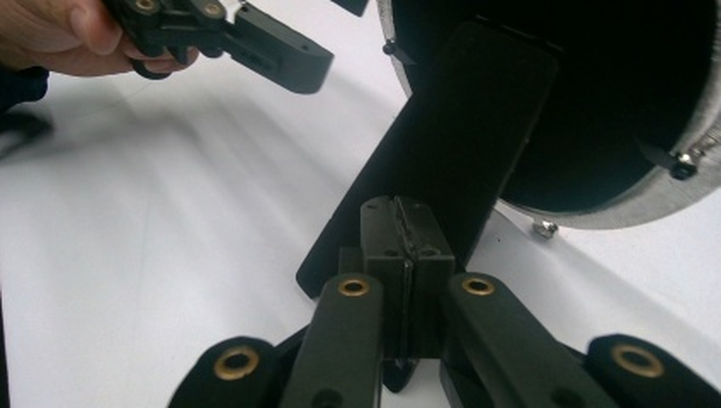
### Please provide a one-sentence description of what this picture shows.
A dark gripper is positioned over a white surface in front of a flat black panel and a round object with a dark interior, while a hand holds another dark mechanical device at the upper left.

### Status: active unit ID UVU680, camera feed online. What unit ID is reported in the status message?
UVU680

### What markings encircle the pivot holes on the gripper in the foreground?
Brass-coloured rings

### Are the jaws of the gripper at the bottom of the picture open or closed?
Closed

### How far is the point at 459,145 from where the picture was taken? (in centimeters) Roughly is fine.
12 cm

